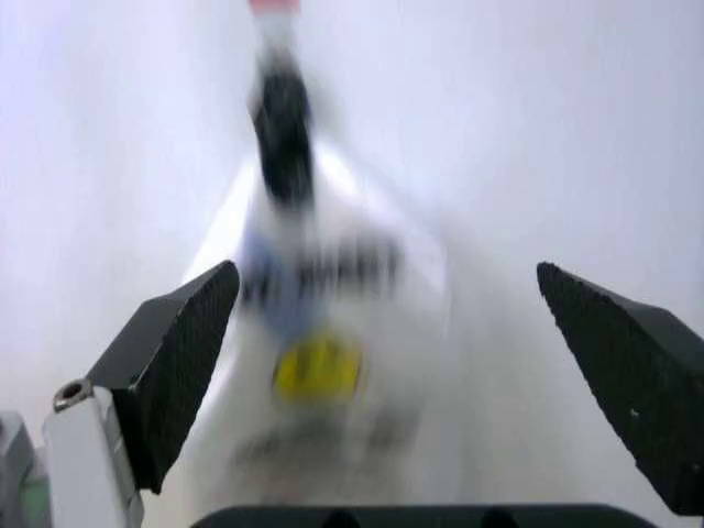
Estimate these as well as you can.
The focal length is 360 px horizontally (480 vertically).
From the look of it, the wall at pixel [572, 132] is 34.8 cm from the camera.
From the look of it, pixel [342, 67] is 38.4 cm from the camera.
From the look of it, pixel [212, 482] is 40.0 cm from the camera.
